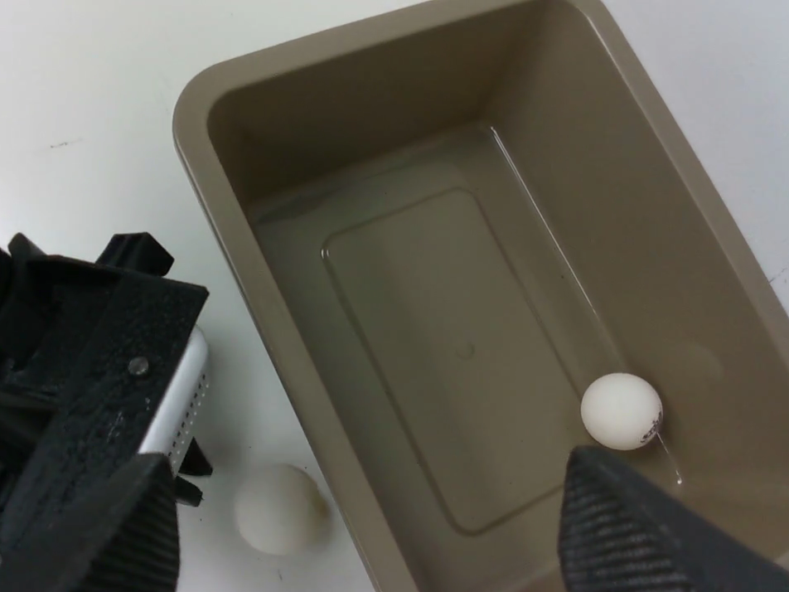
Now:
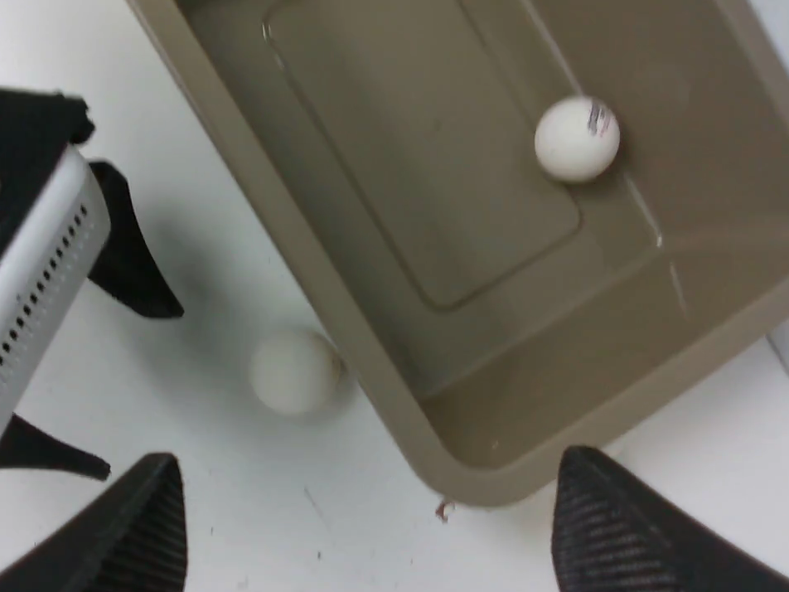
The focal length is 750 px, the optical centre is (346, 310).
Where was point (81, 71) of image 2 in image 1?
hidden
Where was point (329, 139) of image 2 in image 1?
[371, 360]
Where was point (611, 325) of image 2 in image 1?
hidden
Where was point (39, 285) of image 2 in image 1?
moved
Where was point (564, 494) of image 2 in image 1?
on the gripper
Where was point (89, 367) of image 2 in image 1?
hidden
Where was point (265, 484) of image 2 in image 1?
out of view
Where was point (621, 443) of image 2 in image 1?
out of view
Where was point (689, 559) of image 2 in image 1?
on the gripper
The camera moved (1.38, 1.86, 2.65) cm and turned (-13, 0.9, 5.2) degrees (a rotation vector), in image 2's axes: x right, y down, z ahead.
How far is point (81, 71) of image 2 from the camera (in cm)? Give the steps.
Same point in image 1: hidden, so can't triangulate
Depth by eye ≈ 34.5 cm
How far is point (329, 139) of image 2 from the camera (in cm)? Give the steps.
Same point in image 1: (371, 360)
Lens distortion: small
Corrected for the turn = (371, 360) rotated by (13, -0.9, -5.2) degrees = (356, 187)
Disparity in y = 187 − 139 = 48 px
Pixels from centre = 187 − 310 = -123 px
Depth = (focal length × move down − pixels from centre × move ahead) / disparity = (750 × 1.86 − (-123) × 2.65) / 48 = (1395 − (-325.95)) / 48 = 1720.95 / 48 = 35.9 cm
